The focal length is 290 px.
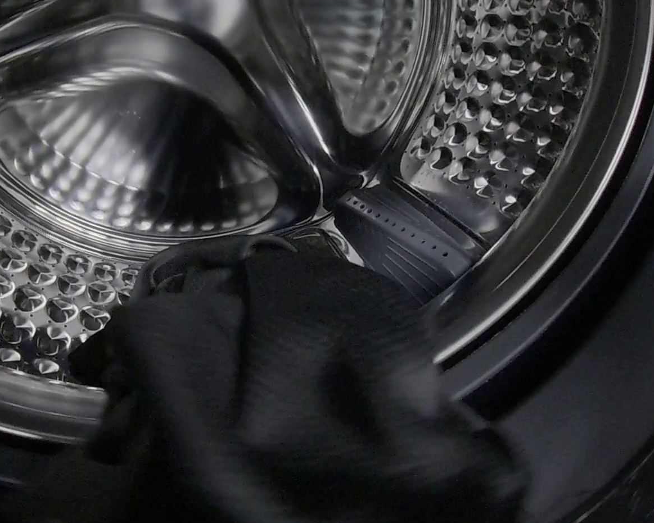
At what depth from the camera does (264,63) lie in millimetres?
192

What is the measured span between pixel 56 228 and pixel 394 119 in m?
0.371

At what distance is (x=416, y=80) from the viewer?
0.925 feet

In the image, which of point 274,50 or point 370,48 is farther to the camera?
point 370,48

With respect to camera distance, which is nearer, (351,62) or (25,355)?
(25,355)

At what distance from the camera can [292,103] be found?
22.8cm

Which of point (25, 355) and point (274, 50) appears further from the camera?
point (274, 50)

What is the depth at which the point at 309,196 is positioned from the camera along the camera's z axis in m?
0.313

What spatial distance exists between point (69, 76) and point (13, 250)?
0.505ft

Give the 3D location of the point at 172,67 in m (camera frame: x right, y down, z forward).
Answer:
(-0.111, -0.146, 0.167)

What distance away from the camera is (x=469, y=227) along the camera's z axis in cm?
23.1

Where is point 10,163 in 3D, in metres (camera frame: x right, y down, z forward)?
(-0.269, -0.077, 0.147)

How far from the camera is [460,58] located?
24.0 cm

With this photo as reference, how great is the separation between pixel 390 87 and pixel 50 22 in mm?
323

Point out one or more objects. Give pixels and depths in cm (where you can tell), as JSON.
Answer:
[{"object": "garment", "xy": [277, 392]}, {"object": "drum", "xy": [165, 67], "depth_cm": 16.5}]

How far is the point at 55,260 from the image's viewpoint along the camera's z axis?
7.26 inches

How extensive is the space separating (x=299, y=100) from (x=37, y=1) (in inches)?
9.01

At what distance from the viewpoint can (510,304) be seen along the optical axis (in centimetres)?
10.6
